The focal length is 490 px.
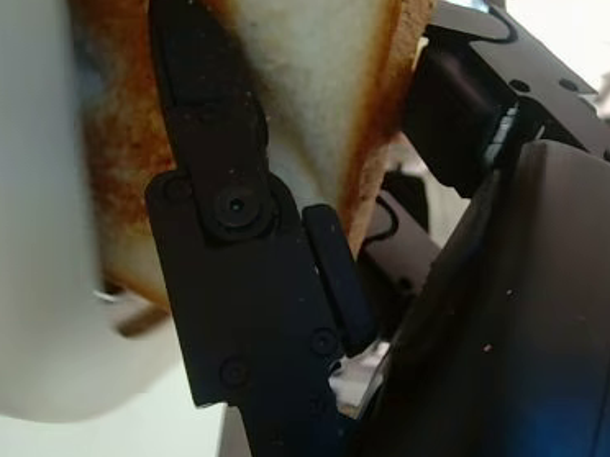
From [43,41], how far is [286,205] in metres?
0.047

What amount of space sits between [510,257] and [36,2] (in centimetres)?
8.2

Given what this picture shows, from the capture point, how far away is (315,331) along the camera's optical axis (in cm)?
7.3

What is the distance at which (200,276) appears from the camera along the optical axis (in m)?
0.076

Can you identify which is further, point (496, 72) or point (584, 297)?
point (496, 72)

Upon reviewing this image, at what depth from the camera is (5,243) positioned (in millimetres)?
87

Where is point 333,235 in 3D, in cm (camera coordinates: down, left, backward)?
(0.1, -0.5, -8.2)

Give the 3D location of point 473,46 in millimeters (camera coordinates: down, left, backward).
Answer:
(-35, -33, -94)

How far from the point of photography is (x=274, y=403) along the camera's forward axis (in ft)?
0.230

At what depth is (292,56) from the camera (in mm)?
94

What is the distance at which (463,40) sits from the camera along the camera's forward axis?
0.097 metres

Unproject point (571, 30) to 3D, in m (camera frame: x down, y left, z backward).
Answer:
(-1.292, -1.724, -3.060)

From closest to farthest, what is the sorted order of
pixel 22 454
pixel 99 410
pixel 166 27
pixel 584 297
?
pixel 584 297
pixel 166 27
pixel 99 410
pixel 22 454

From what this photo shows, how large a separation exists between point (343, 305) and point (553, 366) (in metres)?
0.033

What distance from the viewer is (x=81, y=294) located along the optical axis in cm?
9.9

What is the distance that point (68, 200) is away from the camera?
9.4 cm

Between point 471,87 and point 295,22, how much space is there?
0.114 feet

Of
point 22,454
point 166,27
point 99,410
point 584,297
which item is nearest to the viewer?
point 584,297

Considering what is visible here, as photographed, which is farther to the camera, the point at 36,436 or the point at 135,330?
the point at 36,436

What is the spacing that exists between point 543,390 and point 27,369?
0.291 ft

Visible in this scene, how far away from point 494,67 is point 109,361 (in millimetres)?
99

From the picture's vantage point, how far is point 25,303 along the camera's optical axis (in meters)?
0.090

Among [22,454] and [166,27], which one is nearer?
[166,27]
